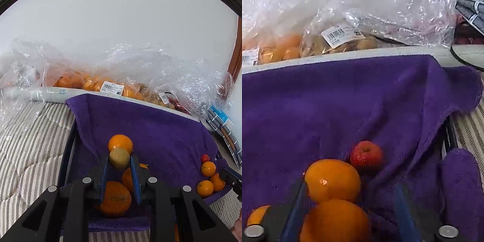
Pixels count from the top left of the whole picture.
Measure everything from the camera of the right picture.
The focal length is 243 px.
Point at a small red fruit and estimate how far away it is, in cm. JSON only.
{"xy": [366, 157], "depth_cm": 16.7}
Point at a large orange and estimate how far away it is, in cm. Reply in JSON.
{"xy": [335, 229], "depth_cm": 11.1}
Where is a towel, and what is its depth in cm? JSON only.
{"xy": [307, 108], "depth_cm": 24.8}
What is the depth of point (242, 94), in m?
0.285
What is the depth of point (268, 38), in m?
0.364
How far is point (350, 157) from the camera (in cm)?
17.7
